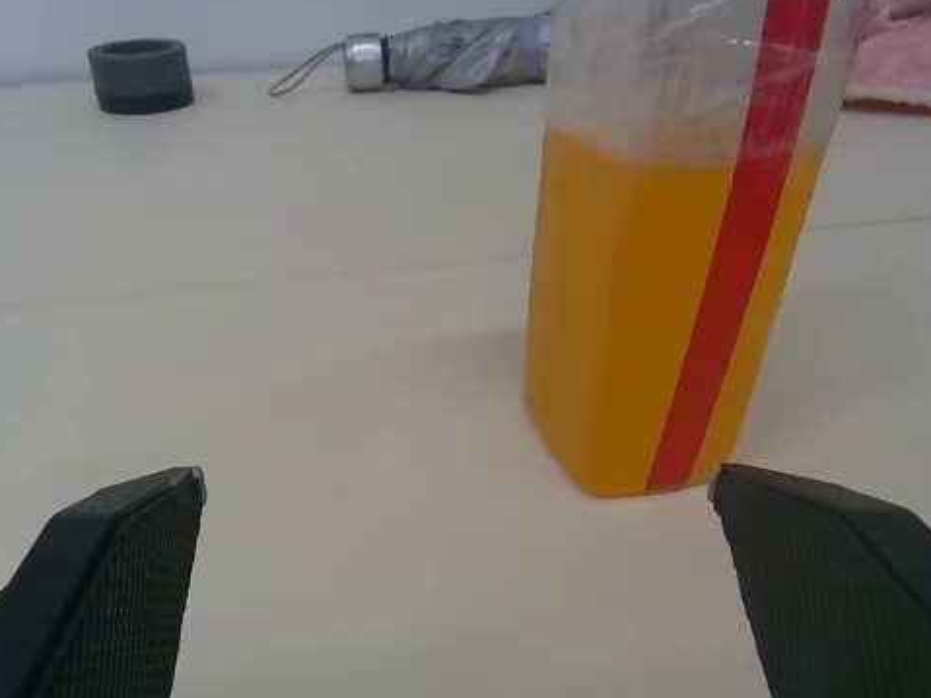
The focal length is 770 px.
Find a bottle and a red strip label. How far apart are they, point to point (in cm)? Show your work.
Bottle: at (698, 67), depth ≈ 13.7 cm
Red strip label: at (720, 329), depth ≈ 16.2 cm
Gap in the image plane ≈ 4.7 cm
Depth gap = 16.2 - 13.7 = 2.5 cm
Total distance = √(gap in the image plane² + depth gap²) = √(4.7² + 2.5²) = 5.3 cm
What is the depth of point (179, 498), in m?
0.094
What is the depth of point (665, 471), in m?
0.180
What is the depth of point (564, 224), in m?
0.176
